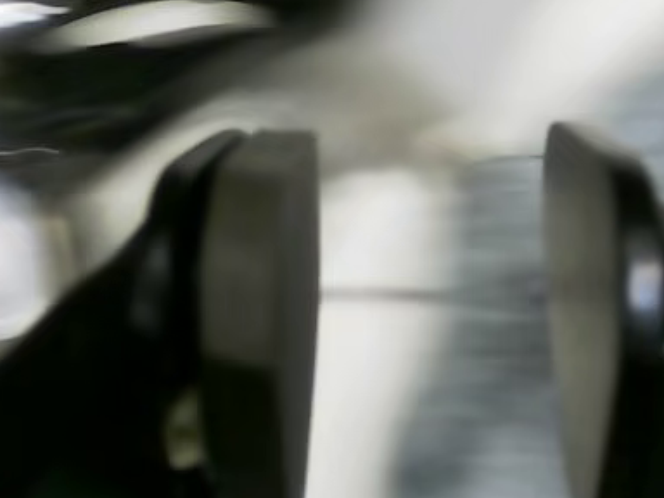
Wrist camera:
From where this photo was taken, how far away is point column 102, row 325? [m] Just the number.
0.084

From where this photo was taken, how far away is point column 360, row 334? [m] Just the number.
0.303

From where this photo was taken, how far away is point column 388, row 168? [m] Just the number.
0.306

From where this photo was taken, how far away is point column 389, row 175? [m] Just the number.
0.304

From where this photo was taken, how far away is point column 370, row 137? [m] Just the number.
0.312

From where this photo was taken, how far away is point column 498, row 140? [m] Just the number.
0.277

